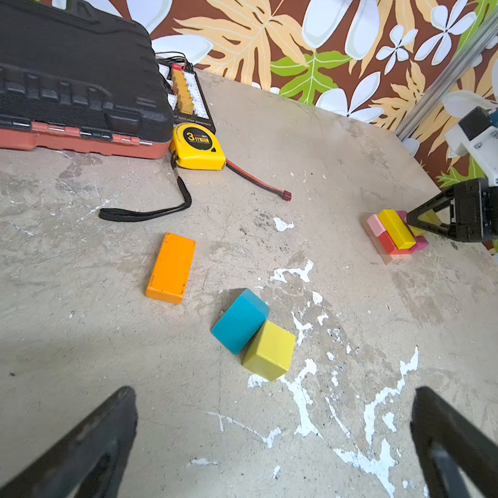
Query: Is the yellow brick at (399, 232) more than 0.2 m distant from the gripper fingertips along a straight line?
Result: yes
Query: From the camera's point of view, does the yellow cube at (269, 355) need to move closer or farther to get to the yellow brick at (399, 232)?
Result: farther
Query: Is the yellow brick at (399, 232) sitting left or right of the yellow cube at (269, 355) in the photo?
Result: right
